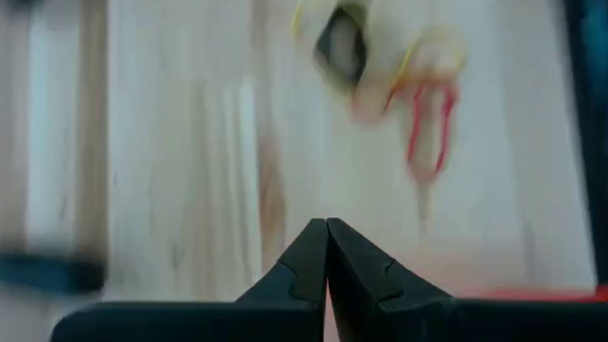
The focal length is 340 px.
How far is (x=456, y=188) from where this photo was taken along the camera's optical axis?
0.745ft

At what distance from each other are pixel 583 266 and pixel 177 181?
0.279 metres

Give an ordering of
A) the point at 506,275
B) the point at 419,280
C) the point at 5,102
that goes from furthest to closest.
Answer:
the point at 506,275, the point at 5,102, the point at 419,280

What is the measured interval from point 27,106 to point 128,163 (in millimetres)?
67

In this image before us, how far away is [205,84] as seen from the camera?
21.1cm

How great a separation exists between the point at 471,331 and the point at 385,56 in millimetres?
219

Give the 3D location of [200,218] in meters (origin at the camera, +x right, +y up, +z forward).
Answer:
(-0.062, -0.029, 0.201)

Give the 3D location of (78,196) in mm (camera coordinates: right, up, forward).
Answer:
(-131, -15, 192)

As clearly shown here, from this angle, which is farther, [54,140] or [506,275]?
[506,275]

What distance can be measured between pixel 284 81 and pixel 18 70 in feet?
0.519

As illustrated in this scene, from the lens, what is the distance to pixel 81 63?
201 millimetres

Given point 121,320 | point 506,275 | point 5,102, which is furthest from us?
point 506,275

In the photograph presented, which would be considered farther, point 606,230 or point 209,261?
point 606,230

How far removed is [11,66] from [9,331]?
15.1cm

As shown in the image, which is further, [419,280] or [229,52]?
[229,52]

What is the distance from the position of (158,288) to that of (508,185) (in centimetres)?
23.6

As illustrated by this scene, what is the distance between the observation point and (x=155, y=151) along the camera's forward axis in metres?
0.202

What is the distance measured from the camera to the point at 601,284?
0.769ft

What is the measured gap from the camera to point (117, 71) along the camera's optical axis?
8.01 inches

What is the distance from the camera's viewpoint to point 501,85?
0.240m

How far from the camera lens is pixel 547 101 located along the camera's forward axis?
0.244 meters

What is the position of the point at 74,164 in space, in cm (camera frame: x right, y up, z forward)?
(-13.5, 0.4, 19.4)

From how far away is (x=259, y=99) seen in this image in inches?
8.45
